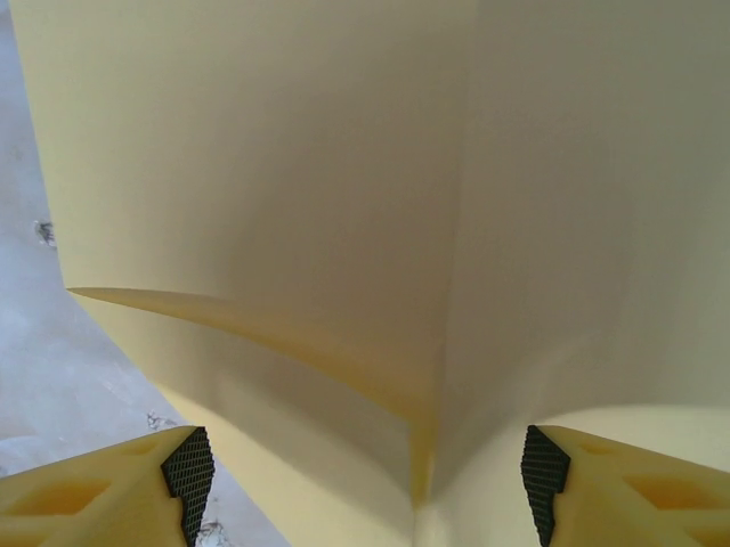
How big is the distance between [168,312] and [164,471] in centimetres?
4.3

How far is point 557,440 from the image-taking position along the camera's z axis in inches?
3.15

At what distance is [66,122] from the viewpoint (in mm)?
95

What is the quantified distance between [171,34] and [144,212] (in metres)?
0.04

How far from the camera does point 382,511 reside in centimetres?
12.4

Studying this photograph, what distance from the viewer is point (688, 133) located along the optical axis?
3.33 inches

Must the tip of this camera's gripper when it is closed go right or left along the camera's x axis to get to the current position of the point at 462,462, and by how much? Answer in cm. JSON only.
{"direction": "right", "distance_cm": 2.5}

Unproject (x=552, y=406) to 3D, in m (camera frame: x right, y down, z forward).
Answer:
(0.045, 0.031, 0.108)

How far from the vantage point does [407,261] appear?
9.9cm

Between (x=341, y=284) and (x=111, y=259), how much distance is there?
2.16 inches

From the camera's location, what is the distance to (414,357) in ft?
0.35

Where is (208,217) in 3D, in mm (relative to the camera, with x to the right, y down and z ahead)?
(-35, -14, 99)

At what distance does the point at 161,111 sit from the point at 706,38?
0.10 meters

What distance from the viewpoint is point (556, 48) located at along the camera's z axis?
0.08 m

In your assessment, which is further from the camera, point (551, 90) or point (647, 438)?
point (647, 438)

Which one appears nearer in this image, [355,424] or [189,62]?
[189,62]

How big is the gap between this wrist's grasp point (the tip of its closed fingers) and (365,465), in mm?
30

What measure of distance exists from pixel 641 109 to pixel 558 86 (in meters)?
0.02

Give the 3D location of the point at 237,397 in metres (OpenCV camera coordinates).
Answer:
(-0.033, 0.031, 0.115)

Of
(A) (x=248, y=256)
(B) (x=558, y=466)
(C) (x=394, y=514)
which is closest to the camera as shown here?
(B) (x=558, y=466)

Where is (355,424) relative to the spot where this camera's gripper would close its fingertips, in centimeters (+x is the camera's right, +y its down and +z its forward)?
(-0.3, 0.2, 2.2)

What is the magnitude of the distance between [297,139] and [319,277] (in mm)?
30

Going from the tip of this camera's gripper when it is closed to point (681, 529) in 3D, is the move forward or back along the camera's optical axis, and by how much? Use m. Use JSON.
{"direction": "back", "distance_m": 0.037}

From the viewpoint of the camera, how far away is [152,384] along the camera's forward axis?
4.59 inches

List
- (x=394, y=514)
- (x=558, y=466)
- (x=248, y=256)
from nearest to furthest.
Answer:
(x=558, y=466) < (x=248, y=256) < (x=394, y=514)

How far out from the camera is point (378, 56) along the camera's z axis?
0.09 m

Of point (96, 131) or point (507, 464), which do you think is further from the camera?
point (507, 464)
